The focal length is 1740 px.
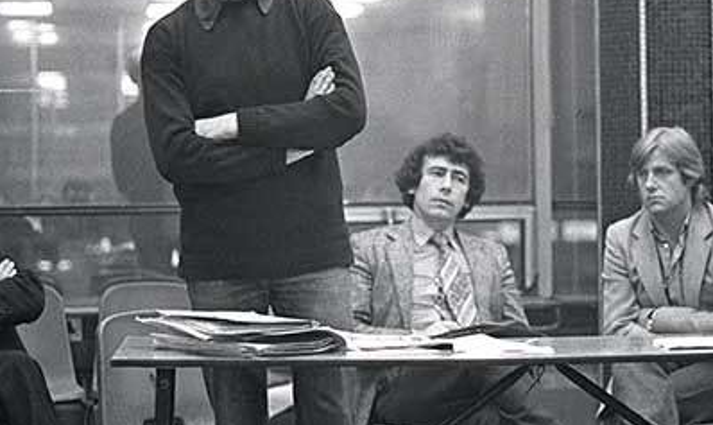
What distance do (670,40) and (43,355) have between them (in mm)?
2109

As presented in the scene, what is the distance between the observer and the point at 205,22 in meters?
4.17

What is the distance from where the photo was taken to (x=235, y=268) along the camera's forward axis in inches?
160

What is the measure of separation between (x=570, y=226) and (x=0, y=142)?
1880 mm

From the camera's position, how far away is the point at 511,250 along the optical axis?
5.91 metres

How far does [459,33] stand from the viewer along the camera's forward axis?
5.81m

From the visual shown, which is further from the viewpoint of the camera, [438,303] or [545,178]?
[545,178]

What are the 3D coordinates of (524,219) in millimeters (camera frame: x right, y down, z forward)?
(568, 24, 5879)

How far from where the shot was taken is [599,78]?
5.48 meters

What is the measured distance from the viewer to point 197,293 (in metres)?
4.12

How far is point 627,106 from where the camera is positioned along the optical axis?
17.7 ft

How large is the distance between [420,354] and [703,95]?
6.91 ft

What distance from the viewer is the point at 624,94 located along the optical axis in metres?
5.40

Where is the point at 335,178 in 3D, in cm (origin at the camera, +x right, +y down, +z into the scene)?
(-5, -8, 420)

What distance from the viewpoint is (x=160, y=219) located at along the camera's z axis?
569cm

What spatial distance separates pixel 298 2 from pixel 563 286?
1989 mm

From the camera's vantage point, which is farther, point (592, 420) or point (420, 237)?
point (592, 420)

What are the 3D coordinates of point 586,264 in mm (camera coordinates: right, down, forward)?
(760, 172, 5716)

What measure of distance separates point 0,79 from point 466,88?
1.52 m

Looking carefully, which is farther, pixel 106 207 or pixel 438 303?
pixel 106 207

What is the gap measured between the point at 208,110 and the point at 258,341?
0.84m
